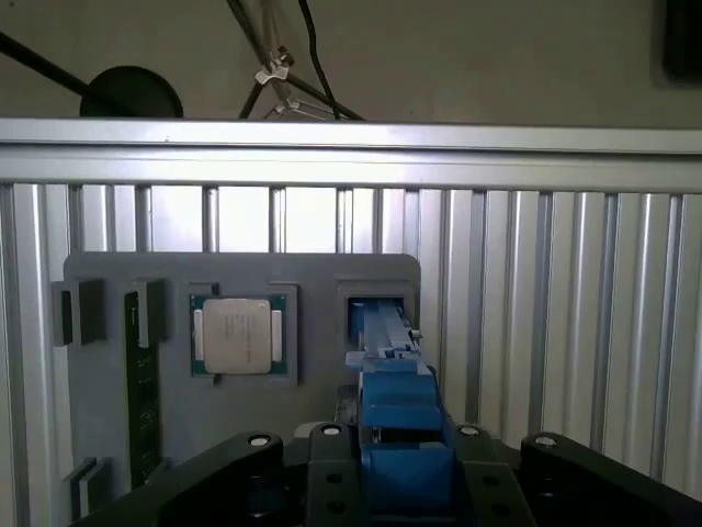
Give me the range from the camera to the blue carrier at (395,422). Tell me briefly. Roughly 108 millimeters.
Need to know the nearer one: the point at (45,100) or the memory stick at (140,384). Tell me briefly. The memory stick at (140,384).
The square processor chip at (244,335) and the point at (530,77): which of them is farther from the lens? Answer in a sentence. My answer is the point at (530,77).
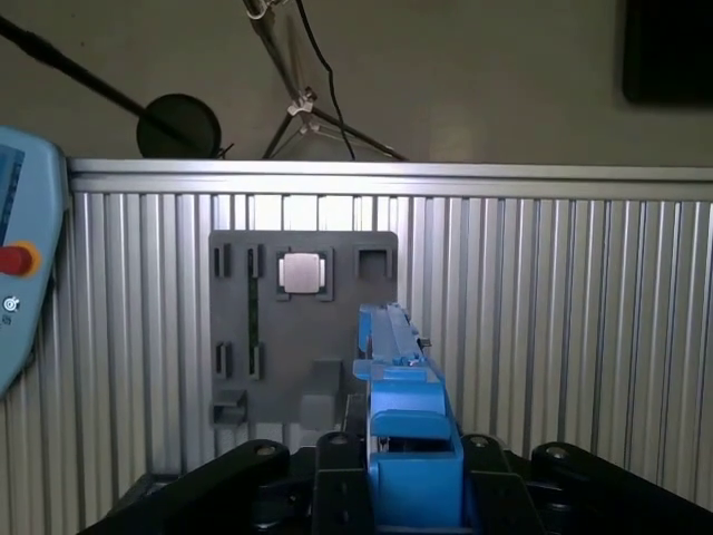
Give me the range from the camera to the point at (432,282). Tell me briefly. Roughly 494 millimeters.
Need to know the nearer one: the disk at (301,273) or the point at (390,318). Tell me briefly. The point at (390,318).
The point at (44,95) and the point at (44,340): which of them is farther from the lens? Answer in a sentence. My answer is the point at (44,95).
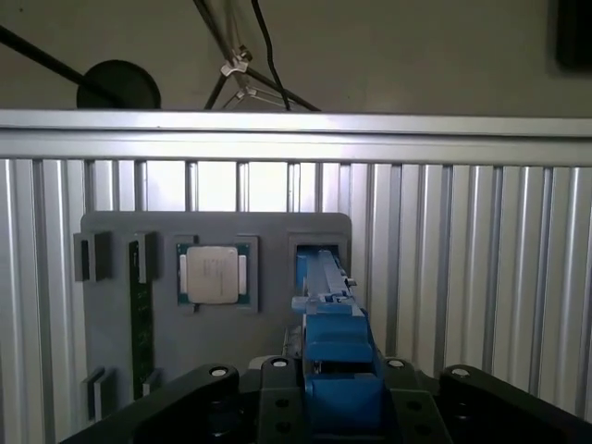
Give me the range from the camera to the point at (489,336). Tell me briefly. Roughly 295 millimeters.
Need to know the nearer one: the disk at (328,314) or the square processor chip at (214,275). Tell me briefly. The disk.
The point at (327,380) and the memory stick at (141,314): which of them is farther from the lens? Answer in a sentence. My answer is the memory stick at (141,314).
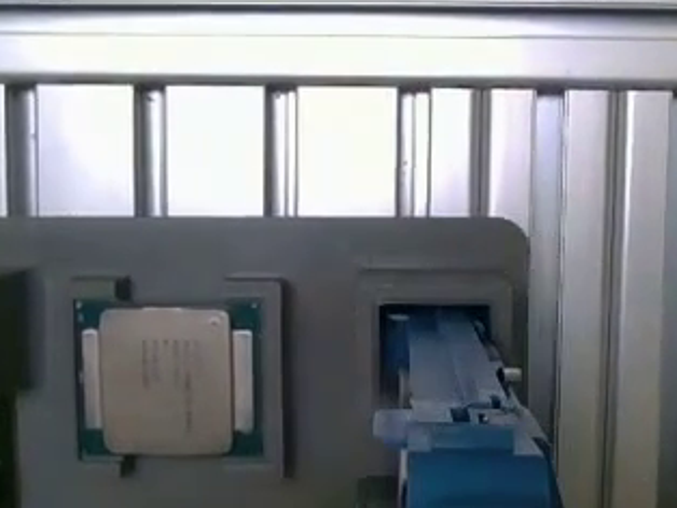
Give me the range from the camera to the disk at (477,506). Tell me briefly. Roughly 112 millimeters.
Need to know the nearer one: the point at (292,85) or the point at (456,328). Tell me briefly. The point at (456,328).
